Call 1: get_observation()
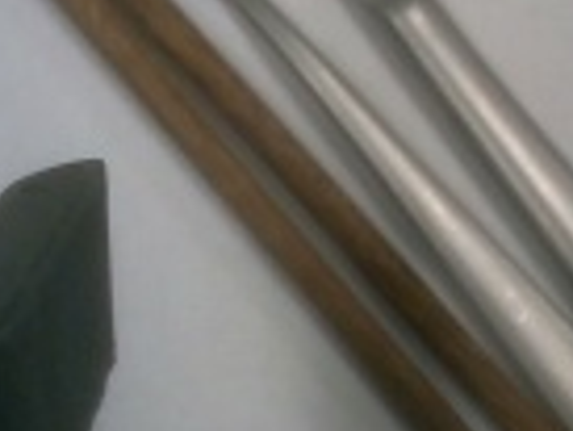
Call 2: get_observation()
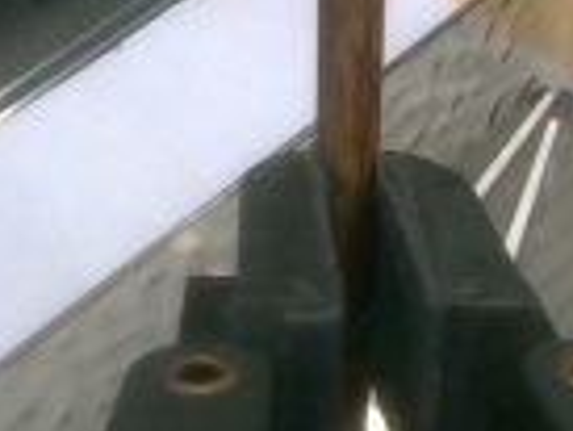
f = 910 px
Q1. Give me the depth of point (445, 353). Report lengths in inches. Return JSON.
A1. {"value_in": 2.9}

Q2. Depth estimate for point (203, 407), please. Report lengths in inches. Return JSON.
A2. {"value_in": 2.6}

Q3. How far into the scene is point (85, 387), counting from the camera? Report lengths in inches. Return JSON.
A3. {"value_in": 10.8}

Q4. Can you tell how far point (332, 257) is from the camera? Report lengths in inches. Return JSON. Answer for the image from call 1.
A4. {"value_in": 6.0}

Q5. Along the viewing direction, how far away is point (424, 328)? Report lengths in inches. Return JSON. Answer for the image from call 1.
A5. {"value_in": 5.9}

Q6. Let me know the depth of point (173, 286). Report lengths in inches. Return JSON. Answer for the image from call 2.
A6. {"value_in": 10.8}

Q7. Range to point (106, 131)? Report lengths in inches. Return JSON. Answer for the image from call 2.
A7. {"value_in": 15.2}

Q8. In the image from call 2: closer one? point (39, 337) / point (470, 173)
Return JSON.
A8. {"value": "point (39, 337)"}

